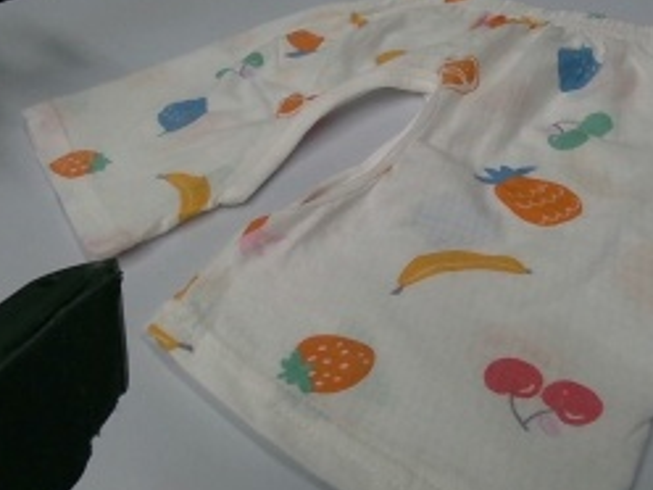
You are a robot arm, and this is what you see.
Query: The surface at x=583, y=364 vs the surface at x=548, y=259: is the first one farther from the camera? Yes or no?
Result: no
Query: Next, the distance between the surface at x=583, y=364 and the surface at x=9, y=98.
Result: ~0.361 m
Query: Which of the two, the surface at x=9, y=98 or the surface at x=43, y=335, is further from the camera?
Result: the surface at x=9, y=98
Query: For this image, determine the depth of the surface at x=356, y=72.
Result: ~0.311 m
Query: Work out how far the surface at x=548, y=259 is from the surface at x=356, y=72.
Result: ~0.162 m
